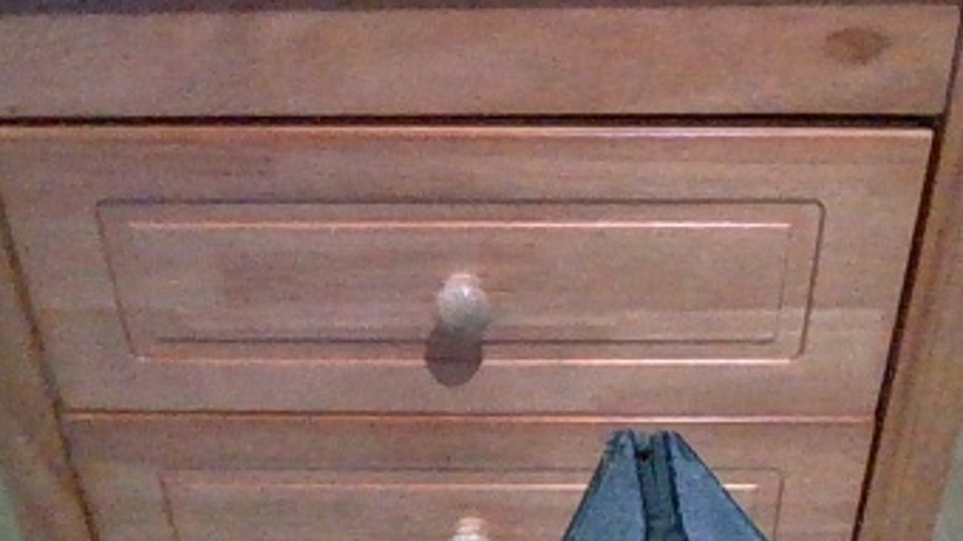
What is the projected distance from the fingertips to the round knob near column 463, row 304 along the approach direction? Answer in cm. ~31.4 centimeters
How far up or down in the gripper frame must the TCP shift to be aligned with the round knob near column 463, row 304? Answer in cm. 19.6 centimeters down
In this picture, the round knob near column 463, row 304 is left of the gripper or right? left
